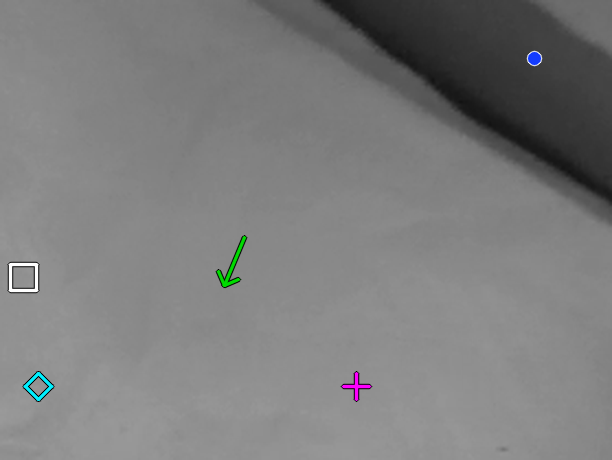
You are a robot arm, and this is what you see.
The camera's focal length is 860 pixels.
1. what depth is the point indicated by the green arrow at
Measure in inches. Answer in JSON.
{"value_in": 6.9}
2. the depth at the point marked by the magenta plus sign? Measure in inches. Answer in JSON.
{"value_in": 7.0}
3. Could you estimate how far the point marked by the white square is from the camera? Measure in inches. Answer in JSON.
{"value_in": 6.5}
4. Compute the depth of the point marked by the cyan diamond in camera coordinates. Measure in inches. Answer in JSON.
{"value_in": 6.4}
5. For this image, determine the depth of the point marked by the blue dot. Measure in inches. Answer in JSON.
{"value_in": 6.9}
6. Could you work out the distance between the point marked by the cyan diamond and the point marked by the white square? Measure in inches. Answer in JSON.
{"value_in": 0.9}
